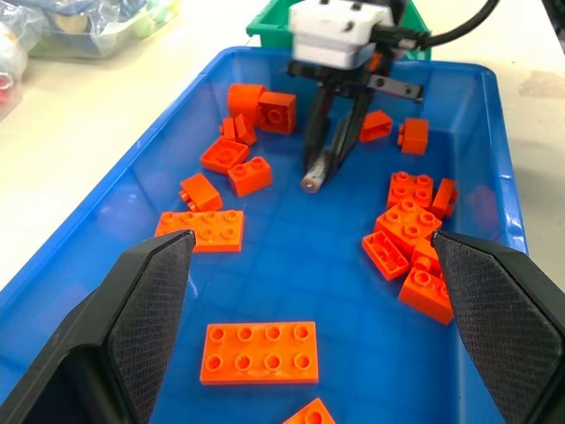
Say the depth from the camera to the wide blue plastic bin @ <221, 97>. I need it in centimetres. 32.0 centimetres.
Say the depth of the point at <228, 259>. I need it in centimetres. 23.7 centimetres.
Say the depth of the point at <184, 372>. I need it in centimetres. 18.9 centimetres.
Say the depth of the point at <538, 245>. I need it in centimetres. 22.6 centimetres.
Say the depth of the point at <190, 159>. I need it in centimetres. 28.7 centimetres.
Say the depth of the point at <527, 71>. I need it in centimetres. 38.5 centimetres.
